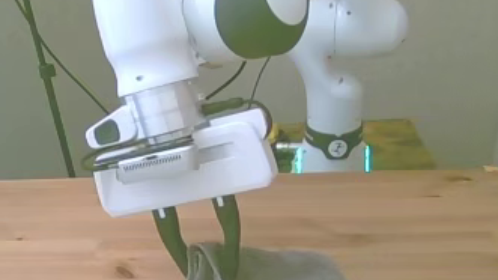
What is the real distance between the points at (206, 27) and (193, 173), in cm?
14.9
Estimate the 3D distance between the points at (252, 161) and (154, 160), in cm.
10.8
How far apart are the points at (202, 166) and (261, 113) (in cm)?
8.2
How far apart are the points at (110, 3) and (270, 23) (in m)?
0.15
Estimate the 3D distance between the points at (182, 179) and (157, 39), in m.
0.14
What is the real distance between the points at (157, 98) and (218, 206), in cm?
13.2
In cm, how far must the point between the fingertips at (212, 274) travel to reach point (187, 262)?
3.3
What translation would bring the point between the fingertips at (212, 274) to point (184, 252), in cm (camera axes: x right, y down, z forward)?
-3.3, -2.6, 0.3
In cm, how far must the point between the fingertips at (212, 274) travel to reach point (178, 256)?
4.5
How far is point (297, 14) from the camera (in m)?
0.58
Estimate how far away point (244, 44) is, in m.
0.58
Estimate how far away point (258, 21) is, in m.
0.56
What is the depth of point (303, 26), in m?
0.59
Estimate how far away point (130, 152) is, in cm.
63.0
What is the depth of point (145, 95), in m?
0.59
